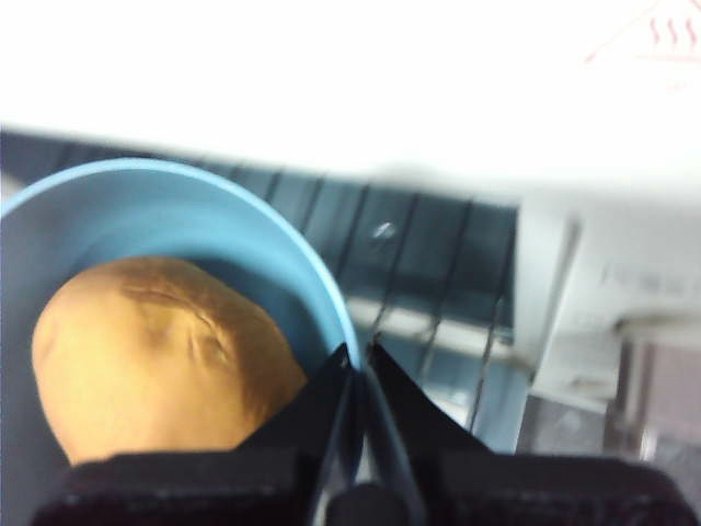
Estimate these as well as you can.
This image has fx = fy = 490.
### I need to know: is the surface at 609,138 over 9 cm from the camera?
nope

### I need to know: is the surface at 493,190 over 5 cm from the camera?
yep

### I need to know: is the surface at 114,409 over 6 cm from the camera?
yep

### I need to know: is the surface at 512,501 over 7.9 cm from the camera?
nope

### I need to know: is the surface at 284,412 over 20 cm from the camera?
nope

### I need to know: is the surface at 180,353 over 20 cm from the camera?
nope

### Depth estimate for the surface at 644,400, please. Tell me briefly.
9.2 cm or so.

